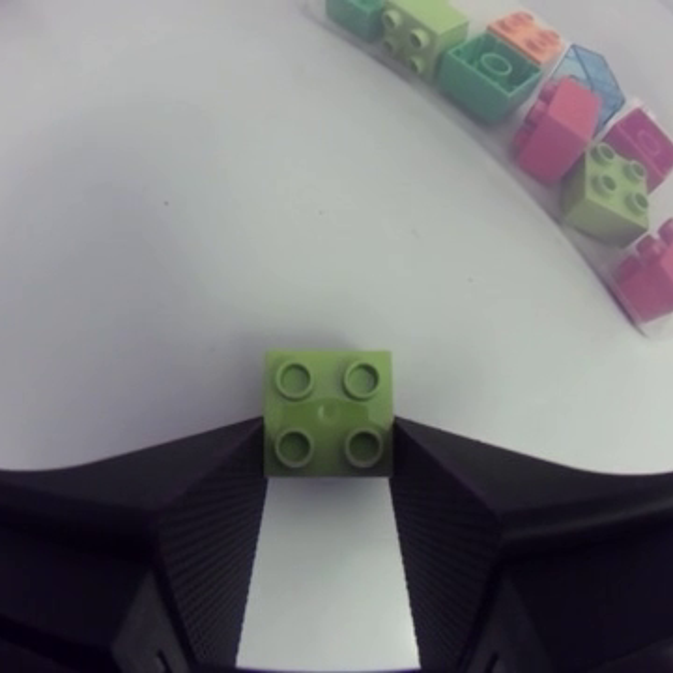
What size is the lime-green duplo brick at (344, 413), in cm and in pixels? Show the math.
True size: about 3.0 cm
Opposite edges: (264, 413), (391, 413)
Size in pixels = 391 - 264 = 127 px
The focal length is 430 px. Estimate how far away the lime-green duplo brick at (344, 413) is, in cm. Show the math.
Depth = focal length * true size / size in pixels = 430 * 3.0 / 127 = 10.2 cm
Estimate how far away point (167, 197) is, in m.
0.144
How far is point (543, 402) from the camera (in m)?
0.128
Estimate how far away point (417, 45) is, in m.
0.143
